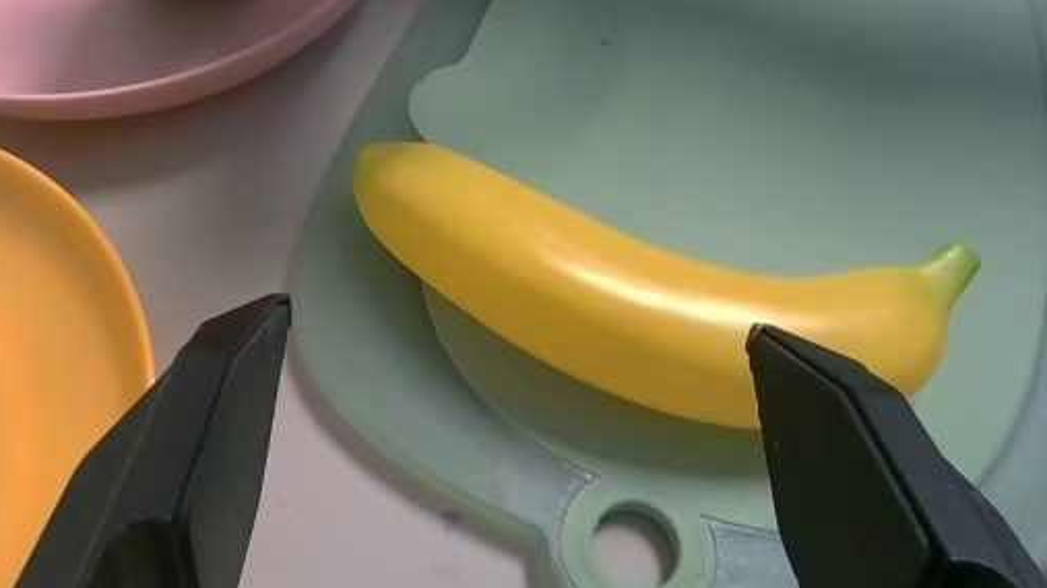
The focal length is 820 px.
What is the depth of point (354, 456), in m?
0.203
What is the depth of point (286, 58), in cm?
27.3
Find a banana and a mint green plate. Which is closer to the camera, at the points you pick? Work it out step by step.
Banana: at (643, 322), depth ≈ 18.7 cm
Mint green plate: at (785, 44), depth ≈ 27.8 cm
Comparison: 18.7 < 27.8
Closer: banana
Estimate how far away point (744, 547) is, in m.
0.187
